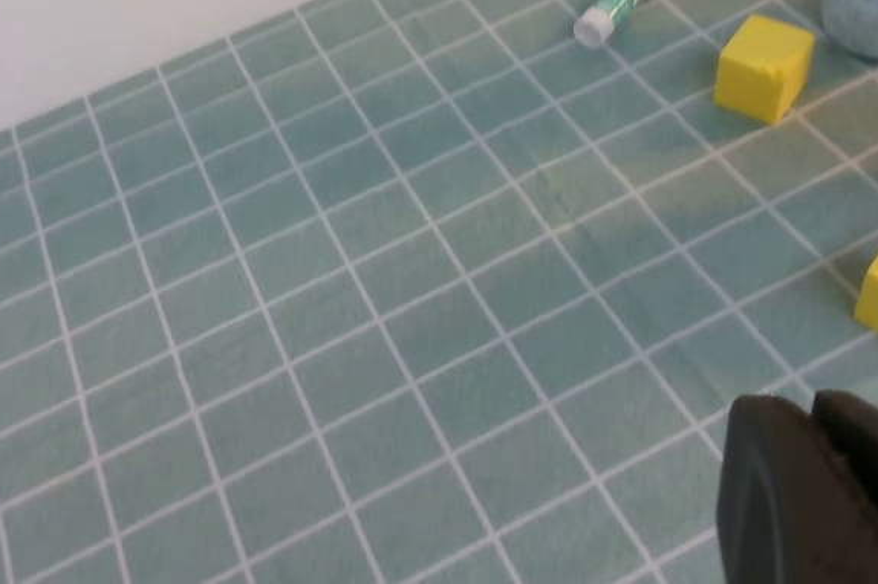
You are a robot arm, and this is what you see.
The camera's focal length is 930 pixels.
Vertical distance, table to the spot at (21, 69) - 3.5 centimeters
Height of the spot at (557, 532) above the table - 0.0 centimeters
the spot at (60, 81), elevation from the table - 1.7 centimeters
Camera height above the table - 36.9 centimeters
